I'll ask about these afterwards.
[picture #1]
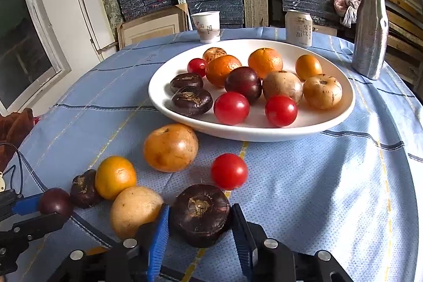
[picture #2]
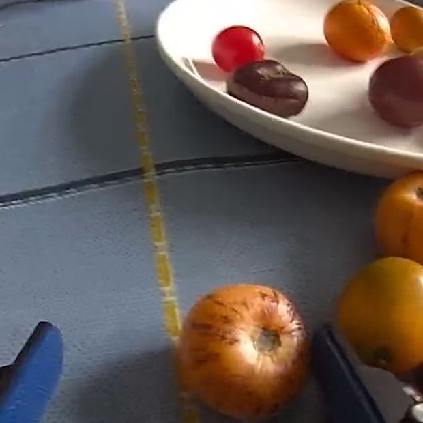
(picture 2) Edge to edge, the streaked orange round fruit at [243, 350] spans 3.7 cm.
